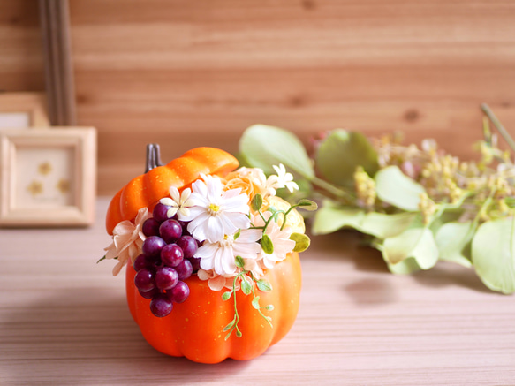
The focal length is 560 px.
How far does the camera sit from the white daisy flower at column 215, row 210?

about 311mm

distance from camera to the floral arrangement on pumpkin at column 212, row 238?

about 308mm

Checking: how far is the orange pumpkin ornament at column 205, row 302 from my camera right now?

about 320mm

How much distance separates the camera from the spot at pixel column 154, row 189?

about 325mm

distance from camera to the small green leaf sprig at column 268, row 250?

about 311mm

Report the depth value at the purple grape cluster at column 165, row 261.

about 303mm

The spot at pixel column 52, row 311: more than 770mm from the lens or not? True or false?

false

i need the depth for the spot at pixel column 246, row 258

about 314mm

